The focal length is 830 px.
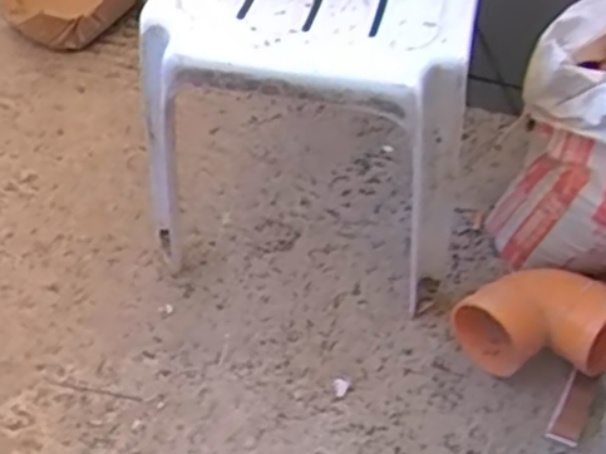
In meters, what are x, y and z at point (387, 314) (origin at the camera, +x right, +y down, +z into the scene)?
(0.121, 0.126, 1.195)

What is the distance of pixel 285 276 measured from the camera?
1.248m

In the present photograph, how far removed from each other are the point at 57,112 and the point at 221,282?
0.481m

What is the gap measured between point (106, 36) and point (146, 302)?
0.560 m

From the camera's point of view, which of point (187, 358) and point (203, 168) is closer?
point (187, 358)

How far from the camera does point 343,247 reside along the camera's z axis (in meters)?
1.269

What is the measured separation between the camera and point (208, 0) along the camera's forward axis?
0.965 m

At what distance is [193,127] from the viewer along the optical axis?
1.429 metres

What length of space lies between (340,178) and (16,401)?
1.956 ft

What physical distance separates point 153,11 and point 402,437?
0.617 meters

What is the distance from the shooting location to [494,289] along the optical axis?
3.612 feet

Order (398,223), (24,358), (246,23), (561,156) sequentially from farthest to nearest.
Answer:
(398,223), (24,358), (561,156), (246,23)

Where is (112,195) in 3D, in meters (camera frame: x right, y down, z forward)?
(-0.303, -0.051, 1.326)

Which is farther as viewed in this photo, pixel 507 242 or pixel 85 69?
pixel 85 69

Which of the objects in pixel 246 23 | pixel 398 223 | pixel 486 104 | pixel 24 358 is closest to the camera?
pixel 246 23

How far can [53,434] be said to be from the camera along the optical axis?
1.103 m

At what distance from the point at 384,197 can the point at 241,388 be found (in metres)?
0.388

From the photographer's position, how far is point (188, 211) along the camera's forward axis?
4.316 feet

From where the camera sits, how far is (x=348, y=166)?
4.562ft

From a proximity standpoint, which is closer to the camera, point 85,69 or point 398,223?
point 398,223

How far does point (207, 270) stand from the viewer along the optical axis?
4.090ft

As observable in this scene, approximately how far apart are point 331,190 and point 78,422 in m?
0.533

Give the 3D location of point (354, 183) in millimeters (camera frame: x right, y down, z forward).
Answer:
(84, -71, 1358)
